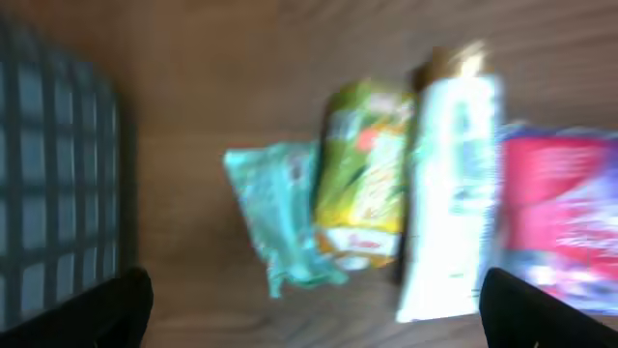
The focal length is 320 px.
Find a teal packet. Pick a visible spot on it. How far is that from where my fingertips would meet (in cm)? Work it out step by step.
Where the fingertips would meet: at (306, 285), depth: about 9.5 cm
Teal packet: at (271, 172), depth: about 25.6 cm
Ahead = object depth - fingertip depth = 25.6 - 9.5 = 16.1 cm
Right of the fingertips: about -3.0 cm
Down from the fingertips: about -3.6 cm
Distance = sqrt(ahead^2 + right^2 + down^2) = sqrt(16.1^2 + (-3.0)^2 + (-3.6)^2) = 16.8 cm
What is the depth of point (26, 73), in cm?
17.0
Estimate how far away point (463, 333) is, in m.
0.26
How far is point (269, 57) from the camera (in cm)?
28.4
